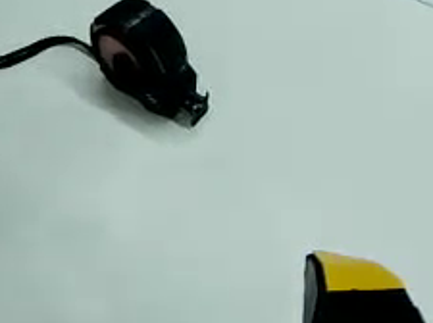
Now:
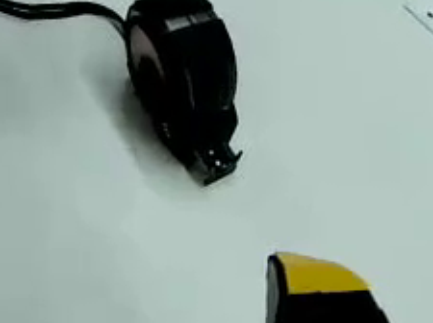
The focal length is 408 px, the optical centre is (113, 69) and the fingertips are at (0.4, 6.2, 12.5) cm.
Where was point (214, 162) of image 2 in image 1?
[192, 107]
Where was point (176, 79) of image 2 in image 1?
[146, 58]
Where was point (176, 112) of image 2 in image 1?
[153, 82]
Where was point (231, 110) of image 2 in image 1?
[188, 68]
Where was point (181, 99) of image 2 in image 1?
[154, 70]
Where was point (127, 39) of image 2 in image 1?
[96, 49]
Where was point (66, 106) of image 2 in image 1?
[65, 114]
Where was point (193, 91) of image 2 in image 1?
[160, 61]
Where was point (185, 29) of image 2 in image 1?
[139, 24]
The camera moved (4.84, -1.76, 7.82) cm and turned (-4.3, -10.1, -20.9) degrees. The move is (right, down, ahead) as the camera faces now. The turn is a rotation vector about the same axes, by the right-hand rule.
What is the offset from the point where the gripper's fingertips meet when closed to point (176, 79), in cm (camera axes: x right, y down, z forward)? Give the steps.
Same point in image 1: (146, 58)
Lens distortion: small
Without the rotation = (146, 58) rotated by (4.3, 10.1, 20.9) degrees = (226, 53)
Disparity in x = 226 − 176 = 50 px
Pixels from centre = 226 − 113 = 113 px
Depth = (focal length × move right − pixels from centre × move ahead) ÷ disparity = (408 × 4.84 − 113 × 7.82) ÷ 50 = (1974.72 − 883.66) ÷ 50 = 1091.06 ÷ 50 = 21.8 cm
Right of the camera = (x − centre x) × depth ÷ focal length = (176 − 113) × 21.8 ÷ 408 = 3.4 cm
Down from the camera = (y − centre y) × depth ÷ focal length = (79 − 69) × 21.8 ÷ 408 = 0.5 cm
From the fingertips = (right, down, depth) − fingertips = (3.4, 0.5, 21.8) − (0.4, 6.2, 12.5) = (3.0, -5.7, 9.3) cm
Would closing now pinch that exact spot? no
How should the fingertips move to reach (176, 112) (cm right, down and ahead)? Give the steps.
Same point in image 1: (153, 82)
Lens distortion: small
Without the rotation = (153, 82) rotated by (4.3, 10.1, 20.9) degrees = (224, 79)
Disparity in x = 224 − 176 = 48 px
Pixels from centre = 224 − 113 = 111 px
Depth = (focal length × move right − pixels from centre × move ahead) ÷ disparity = (408 × 4.84 − 111 × 7.82) ÷ 48 = (1974.72 − 868.02) ÷ 48 = 1106.7 ÷ 48 = 23.1 cm
Right of the camera = (x − centre x) × depth ÷ focal length = (176 − 113) × 23.1 ÷ 408 = 3.6 cm
Down from the camera = (y − centre y) × depth ÷ focal length = (112 − 69) × 23.1 ÷ 408 = 2.4 cm
From the fingertips = (right, down, depth) − fingertips = (3.6, 2.4, 23.1) − (0.4, 6.2, 12.5) = (3.2, -3.8, 10.6) cm
Would closing now pinch that exact spot? no
